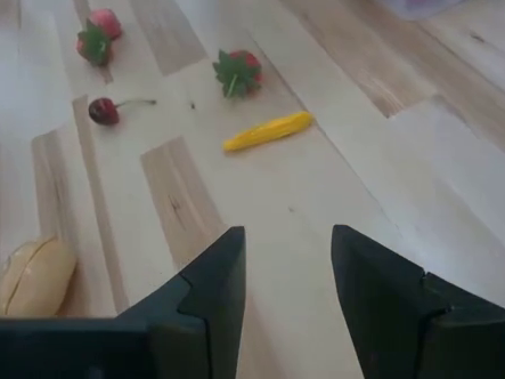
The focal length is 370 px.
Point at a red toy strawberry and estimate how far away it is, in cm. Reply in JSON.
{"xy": [236, 66], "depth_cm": 28.4}
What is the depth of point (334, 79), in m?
0.296
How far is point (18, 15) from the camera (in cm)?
45.1
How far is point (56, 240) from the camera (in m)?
0.239
